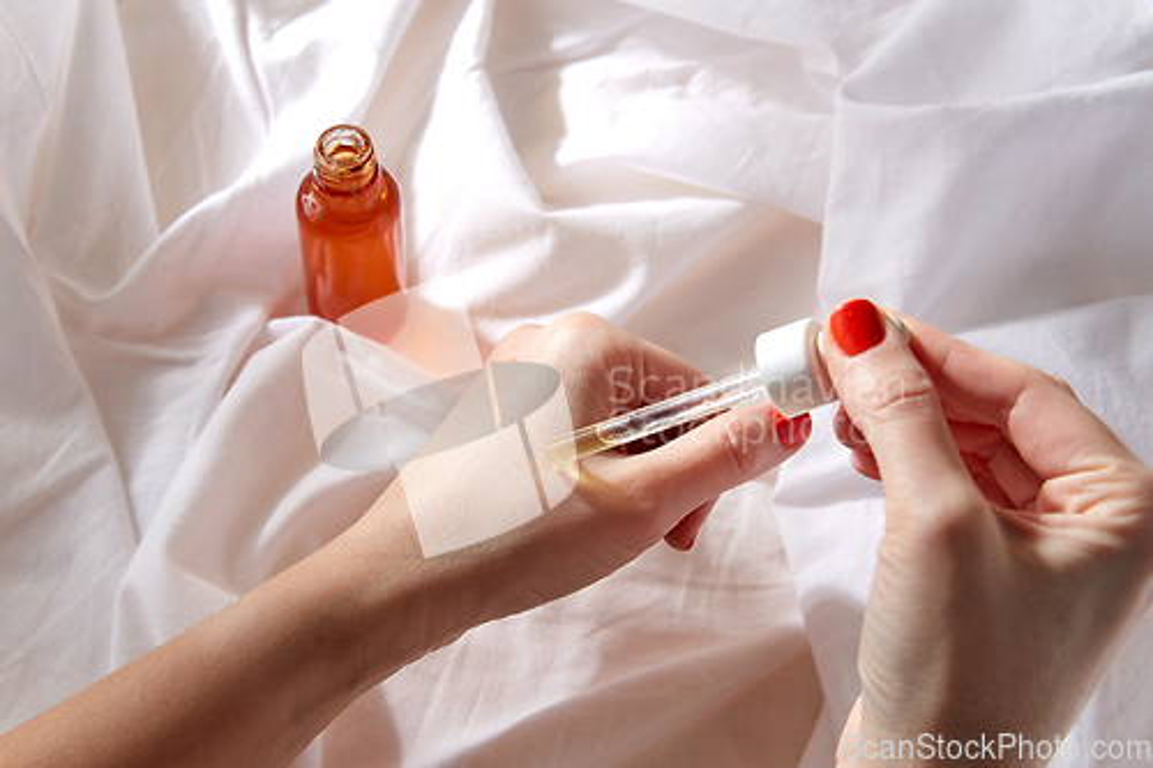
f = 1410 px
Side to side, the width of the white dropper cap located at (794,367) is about 2.3 cm.
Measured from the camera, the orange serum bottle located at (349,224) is 46.1 cm away.
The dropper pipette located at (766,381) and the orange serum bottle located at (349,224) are 16.4 cm apart.
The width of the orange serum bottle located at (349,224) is 3.3 cm.
